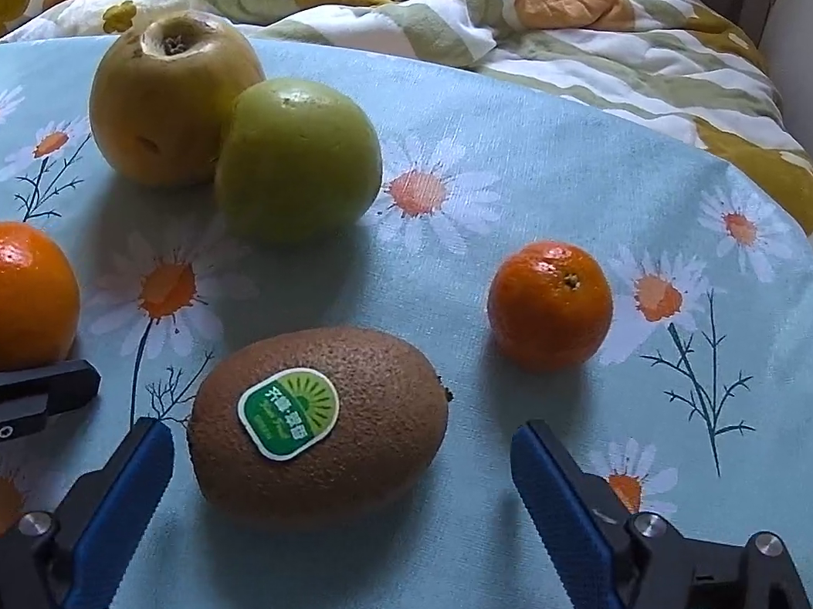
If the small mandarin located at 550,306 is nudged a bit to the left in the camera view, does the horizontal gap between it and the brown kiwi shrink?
yes
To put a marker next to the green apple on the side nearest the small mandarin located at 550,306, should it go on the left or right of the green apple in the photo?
right
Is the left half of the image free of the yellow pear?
no
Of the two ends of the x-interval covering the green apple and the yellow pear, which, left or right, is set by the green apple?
right
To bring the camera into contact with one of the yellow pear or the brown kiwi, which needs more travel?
the yellow pear
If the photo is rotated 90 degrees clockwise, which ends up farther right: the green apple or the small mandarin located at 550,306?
the green apple
